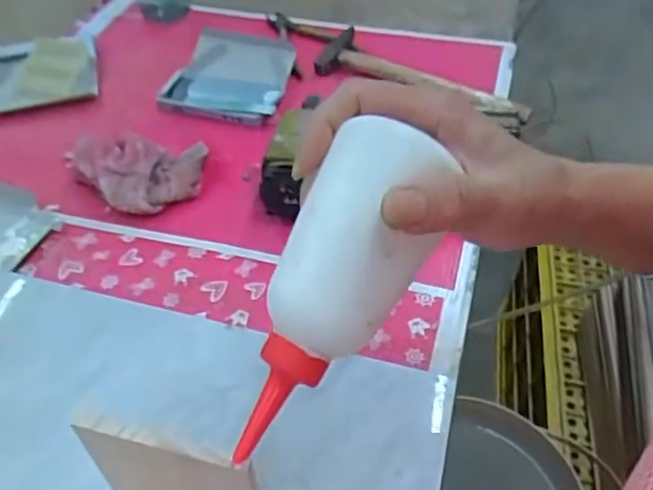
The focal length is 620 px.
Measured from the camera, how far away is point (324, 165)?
0.275 meters

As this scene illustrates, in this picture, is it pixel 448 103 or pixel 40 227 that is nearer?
pixel 448 103

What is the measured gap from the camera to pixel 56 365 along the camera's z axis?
0.440m

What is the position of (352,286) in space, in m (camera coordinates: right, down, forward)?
(0.011, 0.017, 0.255)

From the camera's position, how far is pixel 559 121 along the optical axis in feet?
6.118

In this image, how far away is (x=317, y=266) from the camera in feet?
0.836

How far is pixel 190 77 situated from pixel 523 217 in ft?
1.775

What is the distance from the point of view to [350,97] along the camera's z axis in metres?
0.279

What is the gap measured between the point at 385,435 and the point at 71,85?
22.10 inches

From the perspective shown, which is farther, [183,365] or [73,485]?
[183,365]

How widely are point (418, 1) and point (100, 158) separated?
0.741m

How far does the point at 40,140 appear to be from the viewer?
65.0 centimetres

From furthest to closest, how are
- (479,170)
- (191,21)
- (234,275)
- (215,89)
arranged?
1. (191,21)
2. (215,89)
3. (234,275)
4. (479,170)

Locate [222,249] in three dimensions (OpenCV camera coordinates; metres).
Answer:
(-0.091, 0.004, 0.540)

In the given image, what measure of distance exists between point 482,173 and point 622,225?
0.301 feet

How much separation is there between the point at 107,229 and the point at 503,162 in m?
0.404

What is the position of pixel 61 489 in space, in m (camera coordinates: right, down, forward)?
(-0.167, 0.155, 0.384)

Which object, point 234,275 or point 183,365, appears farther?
point 234,275

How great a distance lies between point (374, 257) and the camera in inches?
10.03

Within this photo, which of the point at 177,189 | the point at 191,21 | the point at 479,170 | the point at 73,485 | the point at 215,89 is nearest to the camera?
the point at 479,170

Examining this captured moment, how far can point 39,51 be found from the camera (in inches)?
29.22

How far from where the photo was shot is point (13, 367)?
0.436 meters
